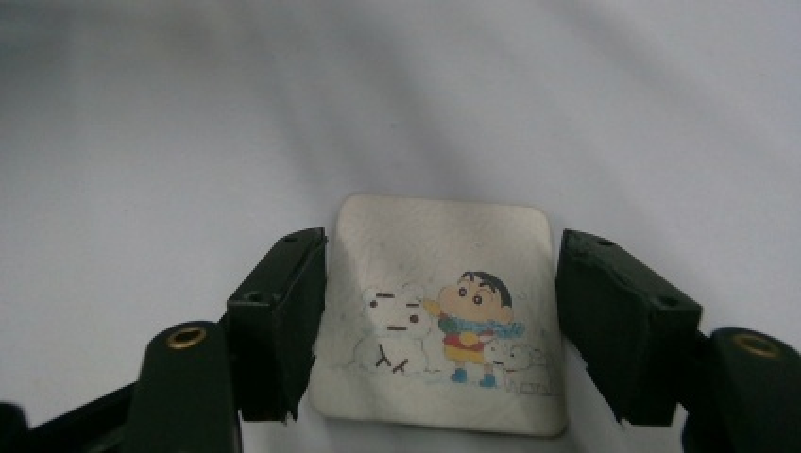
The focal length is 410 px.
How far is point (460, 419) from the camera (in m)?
0.07
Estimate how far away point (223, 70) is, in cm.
15.4
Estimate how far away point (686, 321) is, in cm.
6.1
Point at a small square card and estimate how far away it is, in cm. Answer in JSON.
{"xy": [437, 346], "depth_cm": 8.0}
